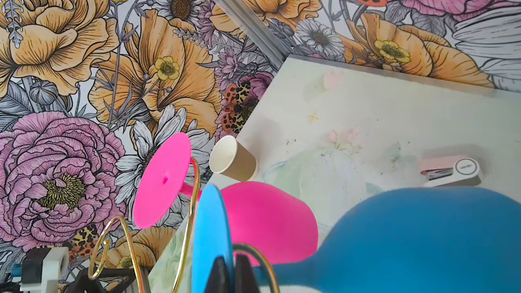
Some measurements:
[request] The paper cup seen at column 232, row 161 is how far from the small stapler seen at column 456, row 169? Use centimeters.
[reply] ~37.1 cm
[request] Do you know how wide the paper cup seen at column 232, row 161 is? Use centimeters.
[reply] Maybe 7.4 cm.
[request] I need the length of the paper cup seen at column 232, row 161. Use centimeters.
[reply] Estimated 11.0 cm.
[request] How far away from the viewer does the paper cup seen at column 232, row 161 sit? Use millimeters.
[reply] It's 578 mm away.
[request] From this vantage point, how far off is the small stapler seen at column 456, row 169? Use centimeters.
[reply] Depth: 34.5 cm.
